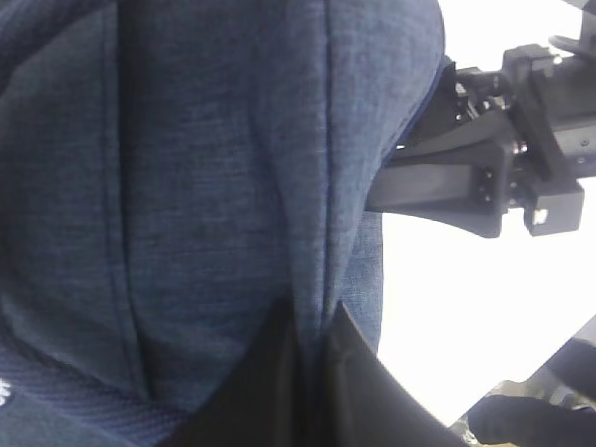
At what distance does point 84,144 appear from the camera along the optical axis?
11.8cm

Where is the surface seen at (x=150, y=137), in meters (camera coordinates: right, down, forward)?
(-0.035, -0.020, 0.117)

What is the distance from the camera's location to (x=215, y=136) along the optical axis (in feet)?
0.38

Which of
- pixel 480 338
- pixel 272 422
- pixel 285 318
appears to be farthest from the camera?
pixel 480 338

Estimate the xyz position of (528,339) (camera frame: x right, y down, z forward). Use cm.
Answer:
(27.9, 14.0, 61.3)

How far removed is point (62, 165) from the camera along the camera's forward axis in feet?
0.39

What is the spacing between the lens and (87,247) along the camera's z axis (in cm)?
12.0

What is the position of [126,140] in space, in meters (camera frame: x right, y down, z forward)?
(-0.041, -0.020, 0.118)

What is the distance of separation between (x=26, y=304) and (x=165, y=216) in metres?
0.04

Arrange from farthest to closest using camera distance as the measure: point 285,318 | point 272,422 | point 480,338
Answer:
1. point 480,338
2. point 285,318
3. point 272,422

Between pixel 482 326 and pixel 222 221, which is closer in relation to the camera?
pixel 222 221

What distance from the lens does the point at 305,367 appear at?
10.3 centimetres

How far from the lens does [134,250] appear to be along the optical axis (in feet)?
0.39

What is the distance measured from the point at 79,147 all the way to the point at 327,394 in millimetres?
80

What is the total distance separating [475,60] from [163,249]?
0.51 m

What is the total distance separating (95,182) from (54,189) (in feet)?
0.04

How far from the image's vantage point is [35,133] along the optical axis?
0.12 metres

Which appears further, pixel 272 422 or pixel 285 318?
pixel 285 318

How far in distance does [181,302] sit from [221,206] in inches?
0.99

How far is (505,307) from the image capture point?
579 millimetres

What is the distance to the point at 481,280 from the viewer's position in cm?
54.9

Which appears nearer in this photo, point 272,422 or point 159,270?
point 272,422

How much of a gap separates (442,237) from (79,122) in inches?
17.11
